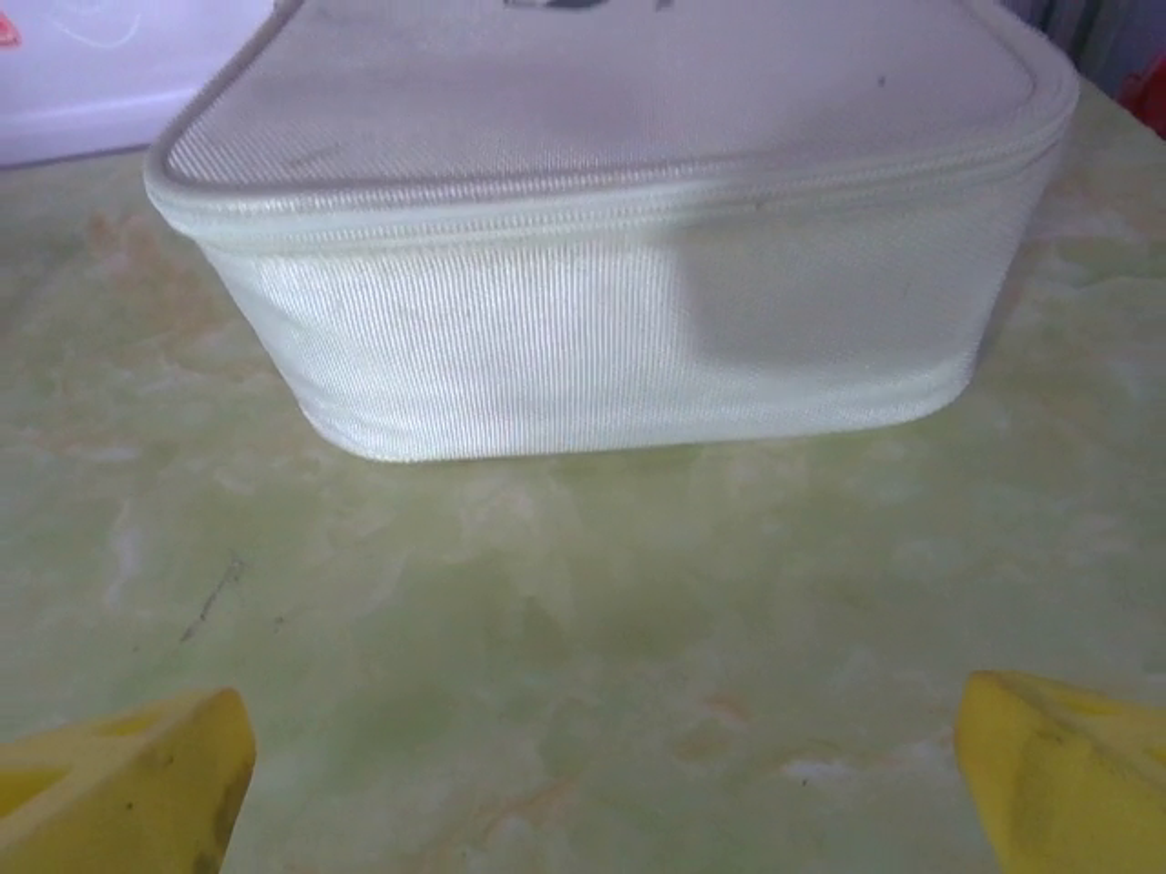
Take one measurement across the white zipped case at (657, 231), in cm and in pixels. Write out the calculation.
Physical size ≈ 20.2 cm
Endpoints: (177, 231), (1022, 231)
Apparent size = 1022 - 177 = 845 px
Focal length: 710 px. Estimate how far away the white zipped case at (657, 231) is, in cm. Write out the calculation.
Distance = focal length * physical size / apparent size = 710 * 20.2 / 845 = 17.0 cm
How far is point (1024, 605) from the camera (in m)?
0.173
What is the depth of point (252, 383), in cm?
25.9
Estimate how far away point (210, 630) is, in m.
0.194
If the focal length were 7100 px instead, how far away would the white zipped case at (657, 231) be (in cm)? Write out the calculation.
Distance = focal length * physical size / apparent size = 7100 * 20.2 / 845 = 169.7 cm
